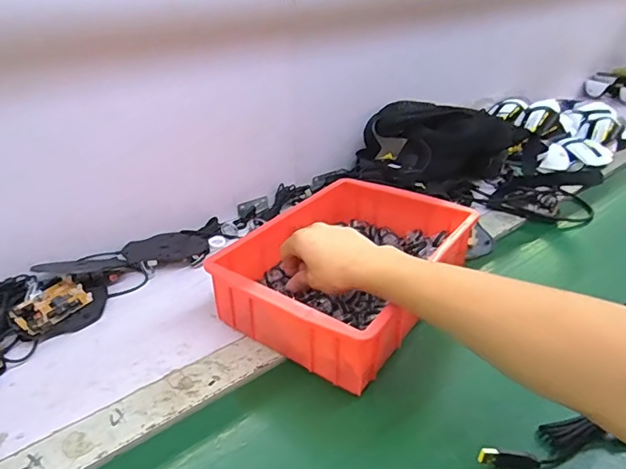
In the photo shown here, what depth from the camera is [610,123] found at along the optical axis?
98.9 cm

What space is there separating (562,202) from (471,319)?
517 millimetres

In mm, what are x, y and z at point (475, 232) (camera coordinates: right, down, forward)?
(231, -2, 680)

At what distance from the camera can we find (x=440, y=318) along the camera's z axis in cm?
37.7

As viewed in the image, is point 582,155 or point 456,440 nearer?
point 456,440

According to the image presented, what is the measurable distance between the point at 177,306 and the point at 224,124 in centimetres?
31.5

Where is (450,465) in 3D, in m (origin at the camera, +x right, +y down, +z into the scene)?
(0.112, 0.189, 0.390)

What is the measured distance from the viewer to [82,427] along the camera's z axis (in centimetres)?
40.8

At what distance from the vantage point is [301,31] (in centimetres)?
70.0

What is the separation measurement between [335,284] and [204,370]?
0.159 m

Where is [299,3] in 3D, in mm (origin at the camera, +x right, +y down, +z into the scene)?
(-21, -331, 670)

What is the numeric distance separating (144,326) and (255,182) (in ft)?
1.061

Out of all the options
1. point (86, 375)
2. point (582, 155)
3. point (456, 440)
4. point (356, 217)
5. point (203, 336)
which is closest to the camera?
point (456, 440)

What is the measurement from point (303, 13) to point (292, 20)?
0.020 m

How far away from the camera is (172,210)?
0.718 meters

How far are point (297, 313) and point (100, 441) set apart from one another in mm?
203

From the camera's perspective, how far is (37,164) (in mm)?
597

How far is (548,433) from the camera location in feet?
1.348

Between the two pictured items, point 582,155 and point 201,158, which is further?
point 582,155

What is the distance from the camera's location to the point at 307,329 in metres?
0.439

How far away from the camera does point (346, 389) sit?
1.469ft

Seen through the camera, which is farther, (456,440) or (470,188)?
(470,188)

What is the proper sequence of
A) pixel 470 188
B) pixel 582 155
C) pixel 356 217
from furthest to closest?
1. pixel 582 155
2. pixel 470 188
3. pixel 356 217
